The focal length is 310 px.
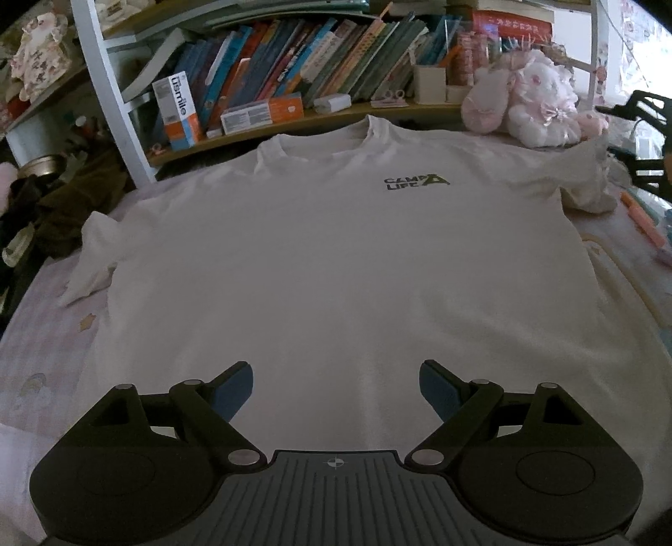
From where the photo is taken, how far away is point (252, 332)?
227 mm

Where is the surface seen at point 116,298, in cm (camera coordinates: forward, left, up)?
(25.9, 22.0, -0.9)

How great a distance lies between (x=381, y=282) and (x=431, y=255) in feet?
0.17

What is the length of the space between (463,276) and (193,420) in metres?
0.22

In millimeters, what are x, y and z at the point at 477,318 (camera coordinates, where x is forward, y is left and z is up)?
(207, -99, -21)

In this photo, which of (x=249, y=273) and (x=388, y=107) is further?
(x=388, y=107)

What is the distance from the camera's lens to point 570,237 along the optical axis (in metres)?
0.24

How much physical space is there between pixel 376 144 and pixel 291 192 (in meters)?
0.16

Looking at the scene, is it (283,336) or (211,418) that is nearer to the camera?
(211,418)

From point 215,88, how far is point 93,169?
0.27m

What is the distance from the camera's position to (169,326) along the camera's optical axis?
240 millimetres

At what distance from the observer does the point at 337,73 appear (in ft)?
1.54

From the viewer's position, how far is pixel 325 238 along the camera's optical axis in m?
0.29

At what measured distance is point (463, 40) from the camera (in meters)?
0.41

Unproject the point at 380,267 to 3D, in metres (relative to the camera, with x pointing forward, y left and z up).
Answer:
(0.257, -0.036, 0.019)

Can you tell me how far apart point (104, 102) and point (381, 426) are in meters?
0.62

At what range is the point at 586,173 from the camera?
0.29m

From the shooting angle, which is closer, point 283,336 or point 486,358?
point 486,358

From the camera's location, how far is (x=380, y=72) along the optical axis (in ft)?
1.53

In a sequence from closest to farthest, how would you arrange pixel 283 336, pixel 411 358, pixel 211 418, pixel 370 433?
pixel 211 418, pixel 370 433, pixel 411 358, pixel 283 336

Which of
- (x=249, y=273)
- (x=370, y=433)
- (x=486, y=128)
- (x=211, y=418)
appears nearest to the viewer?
(x=211, y=418)

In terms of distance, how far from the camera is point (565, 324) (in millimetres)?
189

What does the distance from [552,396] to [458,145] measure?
0.43 metres
